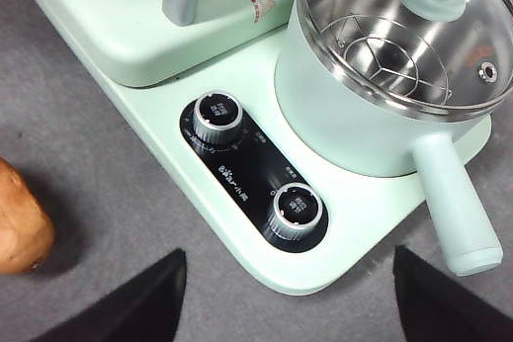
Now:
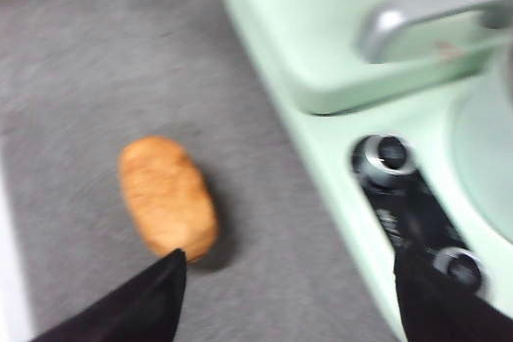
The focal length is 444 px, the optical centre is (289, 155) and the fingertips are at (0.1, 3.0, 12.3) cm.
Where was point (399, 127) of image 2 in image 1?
[229, 84]
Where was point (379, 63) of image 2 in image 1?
[192, 24]
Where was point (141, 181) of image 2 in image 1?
out of view
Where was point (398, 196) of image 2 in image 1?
[234, 150]
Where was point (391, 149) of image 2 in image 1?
[222, 106]
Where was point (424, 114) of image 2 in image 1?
[251, 67]
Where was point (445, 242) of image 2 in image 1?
[284, 182]
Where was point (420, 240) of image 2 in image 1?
[261, 186]
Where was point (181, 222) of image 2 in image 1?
[6, 230]
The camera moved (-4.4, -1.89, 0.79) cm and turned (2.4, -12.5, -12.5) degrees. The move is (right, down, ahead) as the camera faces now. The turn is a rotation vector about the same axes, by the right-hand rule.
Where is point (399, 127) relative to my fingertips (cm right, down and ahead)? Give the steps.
Same point in image 1: (229, 84)
Lens distortion: small
Without the rotation = (229, 84) rotated by (-2.4, 12.5, 12.5) degrees = (340, 102)
Shift in x = 340 - 399 = -59 px
Pixels from centre = 340 - 289 = 51 px
Depth = (focal length * move right - pixels from centre * move ahead) / shift = (444 * (-4.4) - 51 * 0.79) / (-59) = (-1953.6 - 40.29) / (-59) = -1993.89 / (-59) = 33.8 cm
Right of the camera = (x - centre x) * depth / focal length = (399 - 289) * 33.8 / 444 = 8.4 cm
Down from the camera = (y - centre y) * depth / focal length = (127 - 155) * 33.8 / 444 = -2.1 cm
From the fingertips = (right, down, depth) - fingertips = (8.4, -2.1, 33.8) - (0.1, 3.0, 12.3) = (8.3, -5.1, 21.5) cm
Would the fingertips close on that exact spot? no
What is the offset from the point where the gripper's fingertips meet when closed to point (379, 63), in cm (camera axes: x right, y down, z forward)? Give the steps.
Same point in image 1: (192, 24)
Lens distortion: small
Without the rotation = (192, 24) rotated by (-2.4, 12.5, 12.5) degrees = (318, 39)
Shift in x = 318 - 379 = -61 px
Pixels from centre = 318 - 289 = 29 px
Depth = (focal length * move right - pixels from centre * move ahead) / shift = (444 * (-4.4) - 29 * 0.79) / (-61) = (-1953.6 - 22.91) / (-61) = -1976.51 / (-61) = 32.4 cm
Right of the camera = (x - centre x) * depth / focal length = (379 - 289) * 32.4 / 444 = 6.6 cm
Down from the camera = (y - centre y) * depth / focal length = (63 - 155) * 32.4 / 444 = -6.7 cm
From the fingertips = (right, down, depth) - fingertips = (6.6, -6.7, 32.4) - (0.1, 3.0, 12.3) = (6.5, -9.7, 20.1) cm
Would the fingertips close on that exact spot? no
